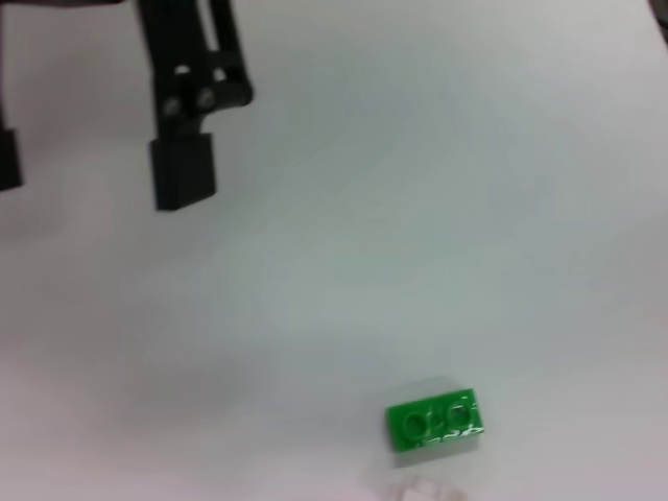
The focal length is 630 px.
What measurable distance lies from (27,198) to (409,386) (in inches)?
6.55

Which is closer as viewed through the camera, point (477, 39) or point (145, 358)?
point (145, 358)

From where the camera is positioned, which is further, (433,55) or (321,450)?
(433,55)

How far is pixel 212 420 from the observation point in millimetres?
233

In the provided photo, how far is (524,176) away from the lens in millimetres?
257

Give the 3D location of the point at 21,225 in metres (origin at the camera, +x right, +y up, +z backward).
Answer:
(-0.120, 0.011, -0.252)

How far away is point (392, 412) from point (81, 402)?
0.373 ft

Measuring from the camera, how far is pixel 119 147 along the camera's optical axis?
0.853 feet

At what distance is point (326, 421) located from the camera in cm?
23.3

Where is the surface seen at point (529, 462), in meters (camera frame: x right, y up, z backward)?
(0.072, -0.075, -0.230)

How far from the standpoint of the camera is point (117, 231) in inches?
9.89

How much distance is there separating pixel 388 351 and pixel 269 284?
52 millimetres

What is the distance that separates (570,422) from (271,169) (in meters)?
0.15

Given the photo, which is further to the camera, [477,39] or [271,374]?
[477,39]

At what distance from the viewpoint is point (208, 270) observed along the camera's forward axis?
24.7 centimetres

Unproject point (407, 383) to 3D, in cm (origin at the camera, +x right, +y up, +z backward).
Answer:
(3.0, -4.8, -23.7)

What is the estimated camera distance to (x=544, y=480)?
228mm

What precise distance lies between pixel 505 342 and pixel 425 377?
0.109 ft

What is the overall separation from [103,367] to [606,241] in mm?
198

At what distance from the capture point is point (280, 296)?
0.804ft

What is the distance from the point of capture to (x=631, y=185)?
0.26 meters
